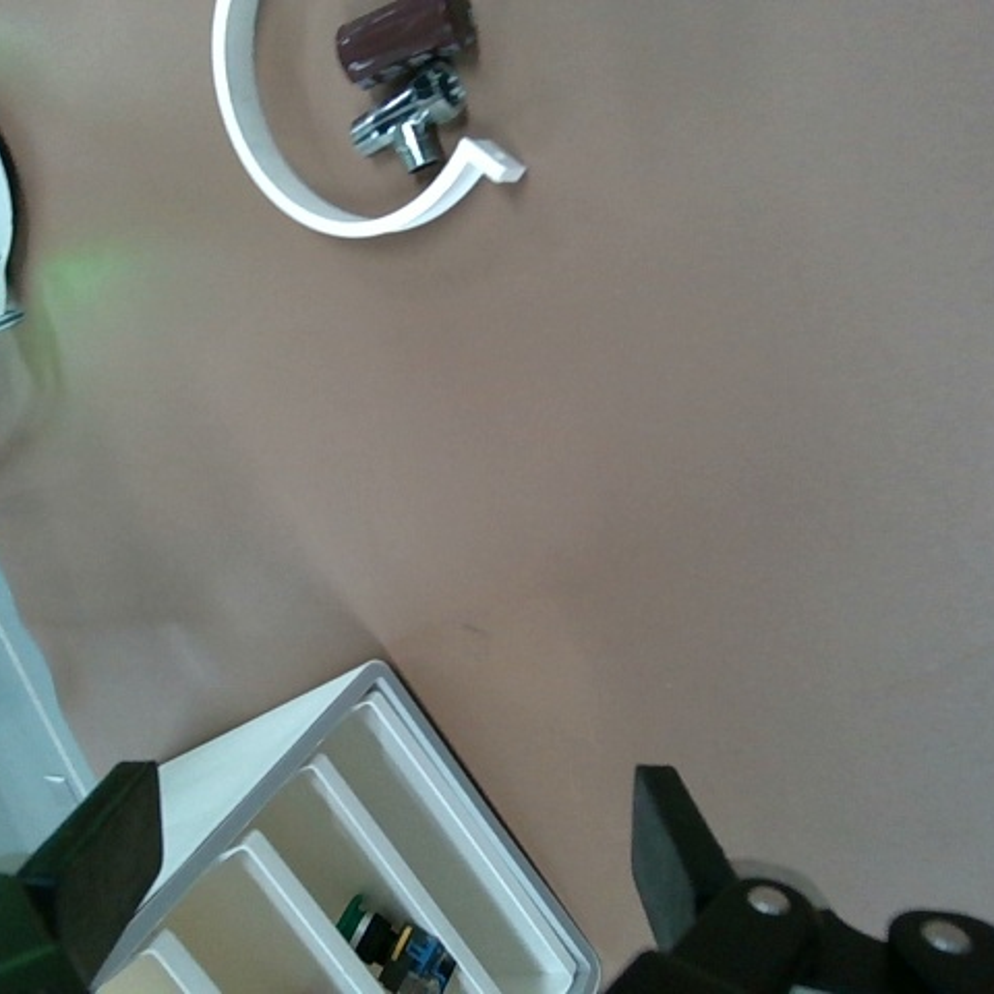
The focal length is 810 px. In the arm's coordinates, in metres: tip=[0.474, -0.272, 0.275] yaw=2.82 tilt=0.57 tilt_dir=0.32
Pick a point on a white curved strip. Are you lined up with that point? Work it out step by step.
White curved strip: pixel (295, 197)
Going straight down, the gripper lands at: (685, 419)
Error right in the image ≈ -0.214 m
Error up in the image ≈ 0.102 m
Image right, in the arm's axes = (cos(yaw), sin(yaw)) = (cos(2.82), sin(2.82)) = (-0.949, 0.316)
Image up, in the arm's axes = (-sin(yaw), cos(yaw)) = (-0.316, -0.949)
Move = error right × image right + error up × image up = -0.214 × (-0.949, 0.316) + 0.102 × (-0.316, -0.949) = (0.171, -0.164) m
Target = tip + move = (0.474, -0.272) + (0.171, -0.164) = (0.645, -0.436) m
Length of the move = √(0.171² + (-0.164)²) = 0.237 m
Lined up (within 0.02 m)? 0.237 ≥ 0.02, so no
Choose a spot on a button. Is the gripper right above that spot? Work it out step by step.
Button: pixel (400, 949)
Going straight down, the gripper lands at: (685, 419)
Error right in the image ≈ -0.119 m
Error up in the image ≈ -0.329 m
Image right, in the arm's axes = (cos(yaw), sin(yaw)) = (cos(2.82), sin(2.82)) = (-0.949, 0.316)
Image up, in the arm's axes = (-sin(yaw), cos(yaw)) = (-0.316, -0.949)
Move = error right × image right + error up × image up = -0.119 × (-0.949, 0.316) + (-0.329) × (-0.316, -0.949) = (0.217, 0.275) m
Target = tip + move = (0.474, -0.272) + (0.217, 0.275) = (0.691, 0.003) m
Length of the move = √(0.217² + 0.275²) = 0.350 m
Lined up (within 0.02 m)? 0.350 ≥ 0.02, so no
